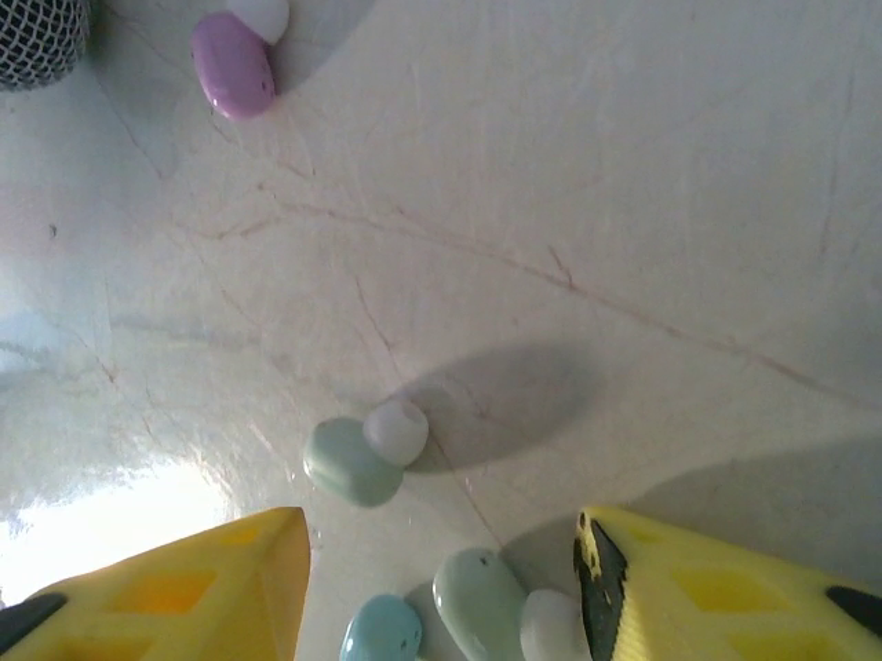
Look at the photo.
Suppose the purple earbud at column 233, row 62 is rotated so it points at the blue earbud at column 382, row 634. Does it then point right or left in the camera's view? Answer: right
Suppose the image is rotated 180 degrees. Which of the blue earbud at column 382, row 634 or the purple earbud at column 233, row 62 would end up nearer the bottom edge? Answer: the purple earbud
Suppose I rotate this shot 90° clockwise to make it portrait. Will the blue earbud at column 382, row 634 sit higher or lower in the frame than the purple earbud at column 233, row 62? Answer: lower
